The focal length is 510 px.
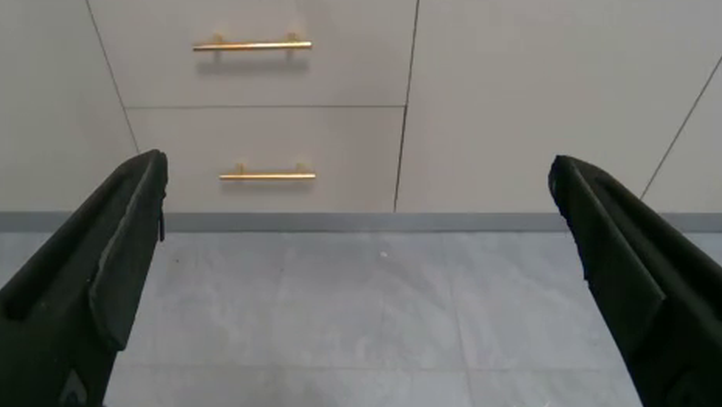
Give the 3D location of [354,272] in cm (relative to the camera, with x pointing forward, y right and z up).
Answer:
(92.2, -1.4, -12.4)

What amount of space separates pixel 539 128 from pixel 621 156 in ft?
0.548

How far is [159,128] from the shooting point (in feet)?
2.490

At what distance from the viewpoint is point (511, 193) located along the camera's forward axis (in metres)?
0.914

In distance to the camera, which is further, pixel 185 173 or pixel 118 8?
pixel 185 173

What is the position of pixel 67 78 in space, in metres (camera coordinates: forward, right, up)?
(0.684, -0.418, 0.178)

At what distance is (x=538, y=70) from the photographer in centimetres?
72.2

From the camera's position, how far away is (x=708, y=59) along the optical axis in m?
0.731

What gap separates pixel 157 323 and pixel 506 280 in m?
0.614

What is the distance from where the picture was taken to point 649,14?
66.9cm

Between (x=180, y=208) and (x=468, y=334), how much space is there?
1.777 ft

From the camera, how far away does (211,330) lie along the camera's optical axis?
855mm

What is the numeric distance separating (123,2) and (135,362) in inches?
22.33

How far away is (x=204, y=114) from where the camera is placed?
2.434ft

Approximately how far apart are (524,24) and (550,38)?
4.6 centimetres

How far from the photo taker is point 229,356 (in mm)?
832

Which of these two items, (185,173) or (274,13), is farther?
(185,173)

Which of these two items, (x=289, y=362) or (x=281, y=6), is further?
(x=289, y=362)

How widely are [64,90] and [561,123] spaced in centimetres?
74.7

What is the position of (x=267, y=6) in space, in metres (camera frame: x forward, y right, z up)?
(0.622, -0.118, 0.248)

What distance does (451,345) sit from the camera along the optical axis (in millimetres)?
839
